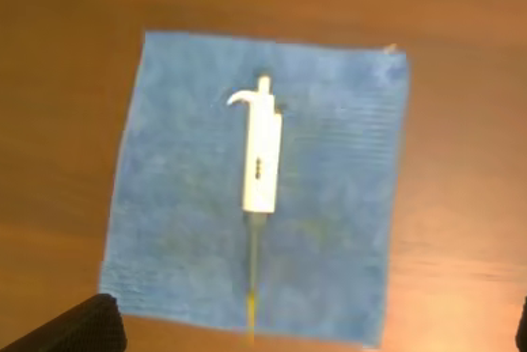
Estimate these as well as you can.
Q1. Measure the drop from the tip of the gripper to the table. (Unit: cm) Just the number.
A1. 35.5

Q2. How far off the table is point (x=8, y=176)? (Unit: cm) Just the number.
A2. 0.0

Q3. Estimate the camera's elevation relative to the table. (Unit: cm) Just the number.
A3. 45.4

